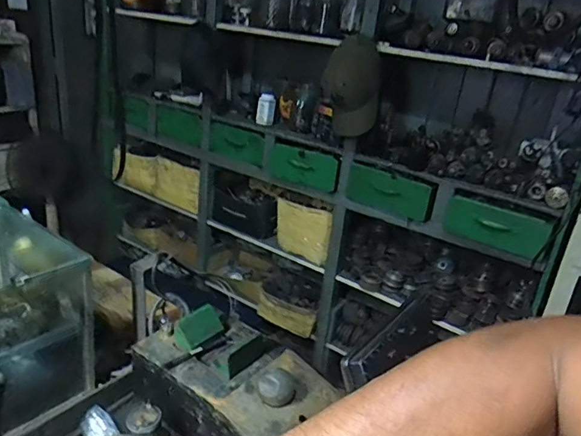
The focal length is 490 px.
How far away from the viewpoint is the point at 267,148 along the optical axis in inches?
65.53

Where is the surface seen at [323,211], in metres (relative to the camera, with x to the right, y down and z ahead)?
(0.115, -0.021, 1.671)

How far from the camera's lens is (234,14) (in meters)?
1.757

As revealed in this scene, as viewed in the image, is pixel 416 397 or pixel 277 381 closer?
pixel 416 397

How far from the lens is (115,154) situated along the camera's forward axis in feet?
7.189

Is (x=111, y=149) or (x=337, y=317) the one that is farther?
(x=111, y=149)

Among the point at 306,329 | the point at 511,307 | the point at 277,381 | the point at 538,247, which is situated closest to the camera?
the point at 277,381

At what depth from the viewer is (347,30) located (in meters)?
1.478

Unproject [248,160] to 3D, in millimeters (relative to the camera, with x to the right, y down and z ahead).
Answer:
(-149, -205, 1721)

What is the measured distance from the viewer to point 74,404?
2.700 ft

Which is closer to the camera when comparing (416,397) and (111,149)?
(416,397)

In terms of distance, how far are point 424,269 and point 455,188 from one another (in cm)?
31.6

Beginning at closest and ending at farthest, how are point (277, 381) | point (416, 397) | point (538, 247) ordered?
point (416, 397), point (277, 381), point (538, 247)

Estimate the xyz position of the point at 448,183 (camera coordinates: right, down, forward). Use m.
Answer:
(0.442, -0.095, 1.355)

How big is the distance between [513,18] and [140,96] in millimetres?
1379

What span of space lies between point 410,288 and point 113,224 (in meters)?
1.496

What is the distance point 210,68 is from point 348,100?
63.3cm

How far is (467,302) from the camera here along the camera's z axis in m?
1.489

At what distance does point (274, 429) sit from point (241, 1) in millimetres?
1530

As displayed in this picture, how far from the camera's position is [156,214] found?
91.38 inches

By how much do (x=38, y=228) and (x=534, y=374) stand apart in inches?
31.44

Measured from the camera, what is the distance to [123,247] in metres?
2.349

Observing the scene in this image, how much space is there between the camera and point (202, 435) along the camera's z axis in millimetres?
774
